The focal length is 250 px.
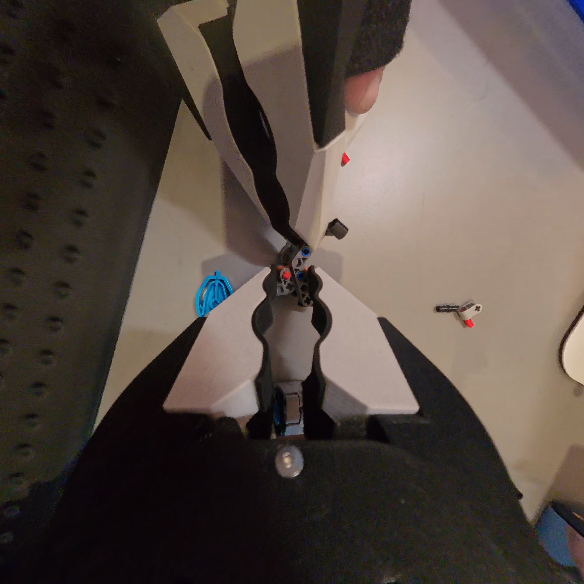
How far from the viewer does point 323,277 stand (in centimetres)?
11.9

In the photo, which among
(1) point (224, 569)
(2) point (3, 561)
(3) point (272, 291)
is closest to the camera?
(1) point (224, 569)

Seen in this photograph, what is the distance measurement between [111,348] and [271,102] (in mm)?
175

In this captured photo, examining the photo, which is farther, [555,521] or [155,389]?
[555,521]

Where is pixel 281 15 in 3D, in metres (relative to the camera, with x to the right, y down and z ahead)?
(-0.003, -0.068, 0.060)

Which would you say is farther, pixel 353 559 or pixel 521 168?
pixel 521 168

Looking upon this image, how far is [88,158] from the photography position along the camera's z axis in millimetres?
134

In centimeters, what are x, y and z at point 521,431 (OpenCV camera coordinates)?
(20.5, 12.4, 21.8)

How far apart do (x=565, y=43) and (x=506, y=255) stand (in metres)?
0.145

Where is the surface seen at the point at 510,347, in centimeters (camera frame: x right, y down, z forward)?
(18.2, 4.6, 20.4)

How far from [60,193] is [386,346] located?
183 mm

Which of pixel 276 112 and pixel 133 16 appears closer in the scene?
pixel 276 112

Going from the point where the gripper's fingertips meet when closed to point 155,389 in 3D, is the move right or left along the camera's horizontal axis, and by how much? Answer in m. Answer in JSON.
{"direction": "left", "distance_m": 0.038}

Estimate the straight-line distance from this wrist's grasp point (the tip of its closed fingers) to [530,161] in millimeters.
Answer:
193

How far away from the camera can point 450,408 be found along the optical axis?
63mm

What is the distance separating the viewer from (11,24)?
0.394 ft

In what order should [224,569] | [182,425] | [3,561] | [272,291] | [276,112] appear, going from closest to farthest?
[224,569] < [182,425] < [276,112] < [272,291] < [3,561]

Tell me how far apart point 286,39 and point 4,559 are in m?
0.329

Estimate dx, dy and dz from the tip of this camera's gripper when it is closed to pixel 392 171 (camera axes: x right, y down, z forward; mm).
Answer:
(70, -69, 19)

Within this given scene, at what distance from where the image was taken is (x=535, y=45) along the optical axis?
0.166 metres

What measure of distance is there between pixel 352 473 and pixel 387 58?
122 millimetres

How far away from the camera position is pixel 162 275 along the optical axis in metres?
0.167

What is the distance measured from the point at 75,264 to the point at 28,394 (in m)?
0.087

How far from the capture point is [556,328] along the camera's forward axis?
20.5 cm

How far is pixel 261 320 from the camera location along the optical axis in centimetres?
10.0

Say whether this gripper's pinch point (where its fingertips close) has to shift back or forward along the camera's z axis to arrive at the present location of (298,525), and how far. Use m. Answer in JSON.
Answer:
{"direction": "back", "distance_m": 0.111}

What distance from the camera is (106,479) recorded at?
50mm
